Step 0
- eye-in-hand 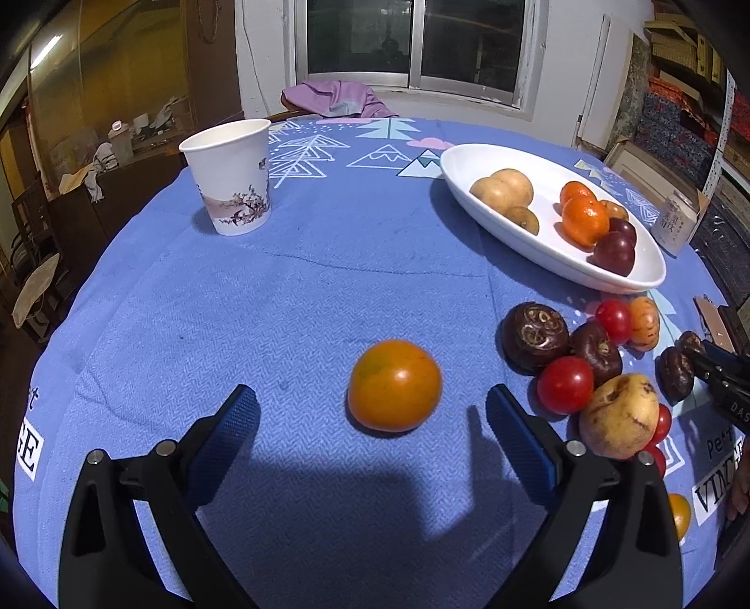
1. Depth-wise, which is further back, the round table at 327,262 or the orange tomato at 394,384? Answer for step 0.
The round table
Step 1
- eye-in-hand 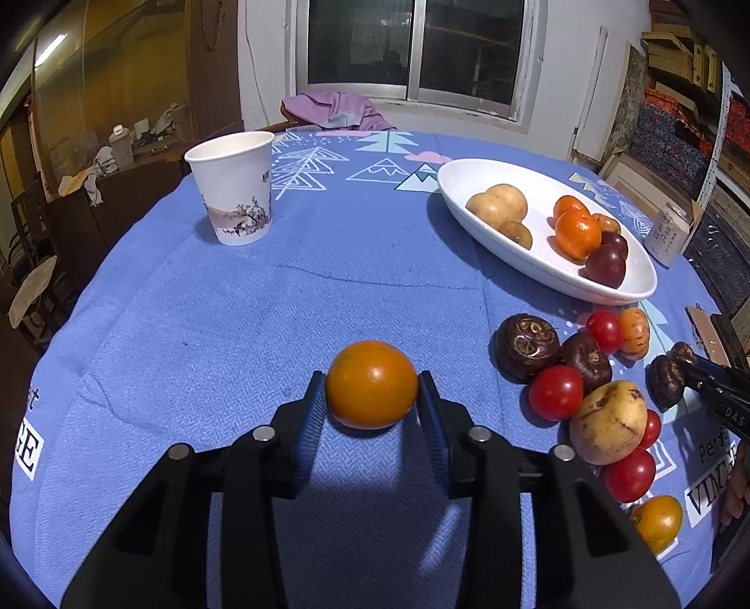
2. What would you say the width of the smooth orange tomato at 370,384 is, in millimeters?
36mm
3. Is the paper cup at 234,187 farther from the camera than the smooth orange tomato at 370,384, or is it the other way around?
The paper cup
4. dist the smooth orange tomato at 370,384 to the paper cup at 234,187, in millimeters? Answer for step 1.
172mm
